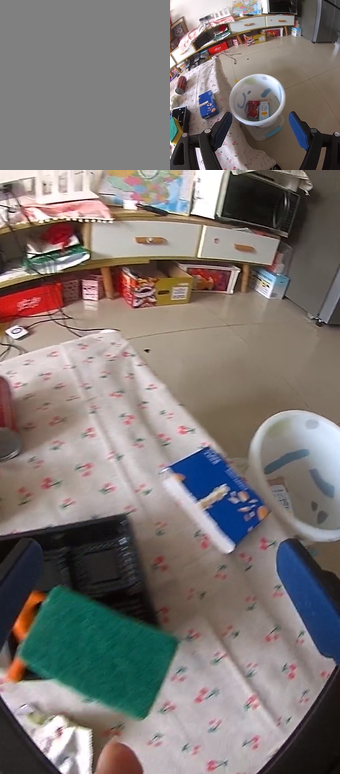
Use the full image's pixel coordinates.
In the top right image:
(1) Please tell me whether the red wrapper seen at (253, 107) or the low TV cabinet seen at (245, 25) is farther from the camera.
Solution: Looks like the low TV cabinet.
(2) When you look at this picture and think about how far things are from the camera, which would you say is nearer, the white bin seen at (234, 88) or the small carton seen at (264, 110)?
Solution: The closer one is the white bin.
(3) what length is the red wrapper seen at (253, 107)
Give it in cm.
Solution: About 8.5 centimetres.
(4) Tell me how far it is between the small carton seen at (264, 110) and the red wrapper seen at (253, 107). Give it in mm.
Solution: 56 millimetres
